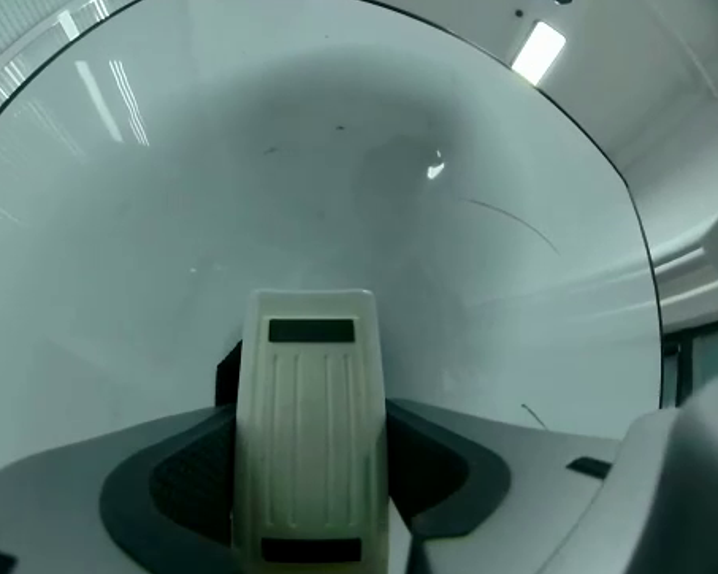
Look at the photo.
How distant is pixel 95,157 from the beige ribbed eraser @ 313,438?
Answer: 0.232 meters
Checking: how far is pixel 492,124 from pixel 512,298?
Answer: 0.207 meters
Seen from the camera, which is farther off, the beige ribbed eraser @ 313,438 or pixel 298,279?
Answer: pixel 298,279
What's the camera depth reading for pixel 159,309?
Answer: 0.097 meters
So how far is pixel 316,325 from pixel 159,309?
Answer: 0.087 meters
